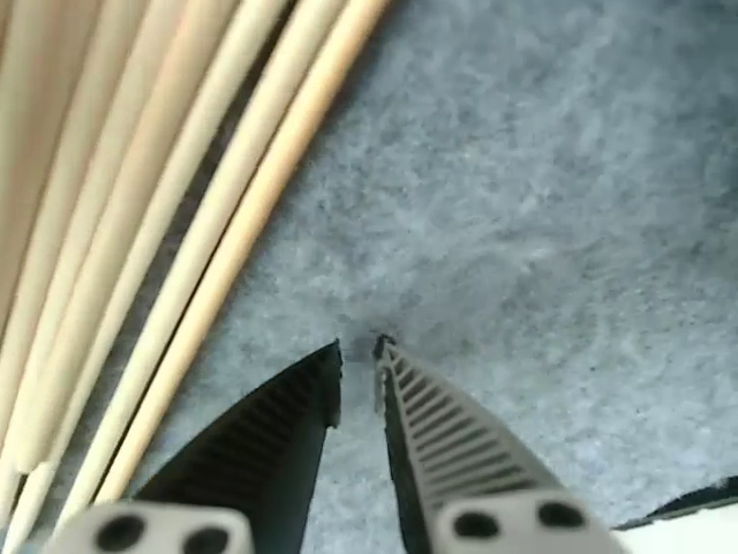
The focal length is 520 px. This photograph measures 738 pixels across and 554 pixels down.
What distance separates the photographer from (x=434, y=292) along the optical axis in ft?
0.385

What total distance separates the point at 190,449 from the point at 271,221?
0.148ft

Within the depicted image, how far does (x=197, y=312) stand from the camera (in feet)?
0.363

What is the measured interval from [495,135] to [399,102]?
0.76 inches

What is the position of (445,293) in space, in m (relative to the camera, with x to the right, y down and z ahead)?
(0.017, 0.004, 0.118)

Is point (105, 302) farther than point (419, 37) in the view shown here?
Yes

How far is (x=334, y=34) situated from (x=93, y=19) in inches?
1.41

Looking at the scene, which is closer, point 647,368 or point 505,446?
point 505,446

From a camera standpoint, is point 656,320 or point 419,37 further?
point 656,320

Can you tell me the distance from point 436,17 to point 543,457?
0.414ft

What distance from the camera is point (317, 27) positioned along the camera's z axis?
8.0 cm

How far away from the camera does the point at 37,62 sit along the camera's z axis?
81mm

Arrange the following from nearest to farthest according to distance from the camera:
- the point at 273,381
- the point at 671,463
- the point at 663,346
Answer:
the point at 273,381 → the point at 663,346 → the point at 671,463

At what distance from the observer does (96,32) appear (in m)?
0.079

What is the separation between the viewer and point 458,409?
0.100 metres

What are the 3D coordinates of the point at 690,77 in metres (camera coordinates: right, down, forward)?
(0.058, -0.036, 0.094)

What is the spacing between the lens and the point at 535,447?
153 millimetres

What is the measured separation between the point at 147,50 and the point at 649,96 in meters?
0.087

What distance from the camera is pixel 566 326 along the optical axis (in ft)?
0.415

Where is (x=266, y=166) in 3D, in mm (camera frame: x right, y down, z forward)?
(-18, -20, 94)

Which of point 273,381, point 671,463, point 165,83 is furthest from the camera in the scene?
point 671,463

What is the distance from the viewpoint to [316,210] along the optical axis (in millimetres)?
105

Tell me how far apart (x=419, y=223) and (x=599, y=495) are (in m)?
0.121
